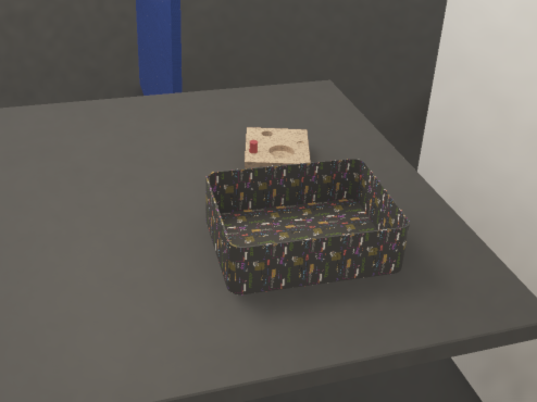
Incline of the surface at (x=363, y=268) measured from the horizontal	90°
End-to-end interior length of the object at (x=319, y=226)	24.8 cm
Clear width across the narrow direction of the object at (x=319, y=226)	18.5 cm
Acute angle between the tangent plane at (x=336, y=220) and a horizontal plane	0°
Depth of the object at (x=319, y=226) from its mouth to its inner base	7.5 cm
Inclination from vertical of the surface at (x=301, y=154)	90°
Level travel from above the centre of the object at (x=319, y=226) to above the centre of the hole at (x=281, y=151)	20.5 cm
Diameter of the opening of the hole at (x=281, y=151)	4.4 cm
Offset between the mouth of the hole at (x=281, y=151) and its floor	1.2 cm
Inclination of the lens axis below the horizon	34°
